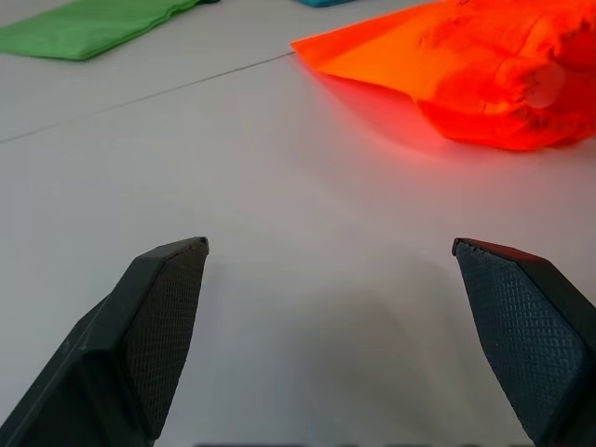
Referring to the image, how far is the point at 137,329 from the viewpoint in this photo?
62mm

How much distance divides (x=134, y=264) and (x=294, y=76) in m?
0.214

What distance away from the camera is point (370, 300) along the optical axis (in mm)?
122

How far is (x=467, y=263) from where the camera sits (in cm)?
9.4

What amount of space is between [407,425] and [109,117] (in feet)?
0.782

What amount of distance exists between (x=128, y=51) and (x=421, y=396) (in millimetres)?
350

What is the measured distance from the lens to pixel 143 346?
0.210 feet

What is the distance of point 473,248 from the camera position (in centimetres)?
9.1

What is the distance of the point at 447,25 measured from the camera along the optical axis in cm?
16.5

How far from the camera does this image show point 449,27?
0.541 feet

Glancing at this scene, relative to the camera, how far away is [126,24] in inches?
14.50

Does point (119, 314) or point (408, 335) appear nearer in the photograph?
point (119, 314)

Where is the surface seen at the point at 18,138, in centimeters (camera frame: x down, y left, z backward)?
(-5.4, 17.4, -22.5)

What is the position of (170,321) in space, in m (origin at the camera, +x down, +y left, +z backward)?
(0.020, 0.026, -0.075)

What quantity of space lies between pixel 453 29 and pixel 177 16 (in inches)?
12.96

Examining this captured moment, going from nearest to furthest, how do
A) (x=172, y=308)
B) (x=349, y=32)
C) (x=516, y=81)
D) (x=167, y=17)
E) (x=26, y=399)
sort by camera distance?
(x=26, y=399) → (x=172, y=308) → (x=516, y=81) → (x=349, y=32) → (x=167, y=17)

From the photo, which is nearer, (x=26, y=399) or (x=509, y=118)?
(x=26, y=399)

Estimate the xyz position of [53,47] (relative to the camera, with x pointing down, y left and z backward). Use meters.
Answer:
(-0.165, 0.226, -0.335)

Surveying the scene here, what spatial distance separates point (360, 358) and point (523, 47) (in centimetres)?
13.6

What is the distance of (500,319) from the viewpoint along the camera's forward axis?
0.256ft

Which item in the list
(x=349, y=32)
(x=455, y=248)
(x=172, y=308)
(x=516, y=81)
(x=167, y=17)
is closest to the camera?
(x=172, y=308)

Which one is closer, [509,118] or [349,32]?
[509,118]

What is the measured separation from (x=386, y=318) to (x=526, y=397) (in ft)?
0.165
